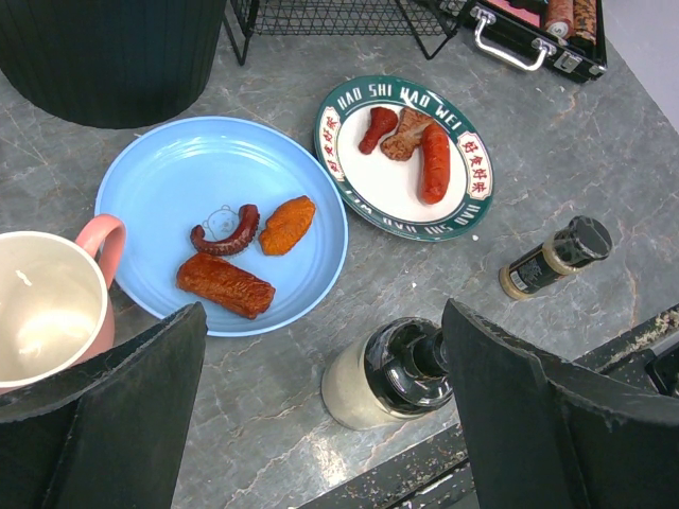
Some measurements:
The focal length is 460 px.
would the mug travel farther from the camera or closer to it on its way to the green-rimmed plate seen at [375, 179]? Answer: Farther.
As the image shows it, is the small dark spice bottle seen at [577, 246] left or right of the green-rimmed plate seen at [375, 179]? Answer: Right.
Toward the mug: must the green-rimmed plate seen at [375, 179] shift left or right in the frame? Answer: Left.
